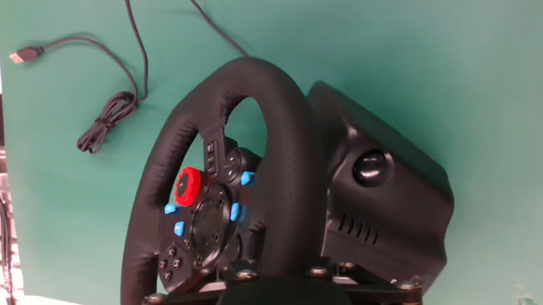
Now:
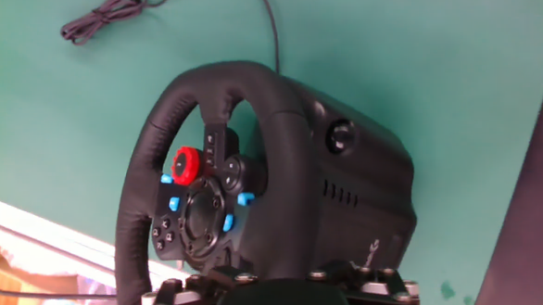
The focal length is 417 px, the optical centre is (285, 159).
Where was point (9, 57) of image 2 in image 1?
[48, 179]
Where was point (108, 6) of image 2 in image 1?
[108, 112]
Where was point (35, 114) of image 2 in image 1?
[82, 222]
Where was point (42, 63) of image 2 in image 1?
[74, 176]
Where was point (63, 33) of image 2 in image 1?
[79, 146]
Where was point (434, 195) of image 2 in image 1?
[476, 201]
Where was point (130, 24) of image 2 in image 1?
[132, 120]
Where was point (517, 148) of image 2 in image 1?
out of view
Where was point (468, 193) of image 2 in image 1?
[515, 189]
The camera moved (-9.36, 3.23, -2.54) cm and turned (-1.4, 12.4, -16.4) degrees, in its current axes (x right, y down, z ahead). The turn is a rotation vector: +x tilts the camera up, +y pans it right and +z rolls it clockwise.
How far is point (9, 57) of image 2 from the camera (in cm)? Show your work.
Match in image 1: (48, 179)
Lens distortion: small
Corrected for the turn = (48, 179) rotated by (1.4, -12.4, 16.4) degrees = (-83, 78)
Shift in x = -83 - 9 = -92 px
Pixels from centre = -83 - 285 = -368 px
Depth = (focal length · move right - pixels from centre · move ahead) / shift = (417 · (-9.36) - (-368) · (-2.54)) / (-92) = (-3903.12 - 934.72) / (-92) = -4837.84 / (-92) = 52.6 cm
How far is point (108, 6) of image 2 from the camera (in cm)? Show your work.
Match in image 1: (108, 112)
Lens distortion: small
Corrected for the turn = (108, 112) rotated by (1.4, -12.4, 16.4) degrees = (15, 27)
Shift in x = 15 - 108 = -93 px
Pixels from centre = 15 - 285 = -270 px
Depth = (focal length · move right - pixels from centre · move ahead) / shift = (417 · (-9.36) - (-270) · (-2.54)) / (-93) = (-3903.12 - 685.8) / (-93) = -4588.92 / (-93) = 49.3 cm
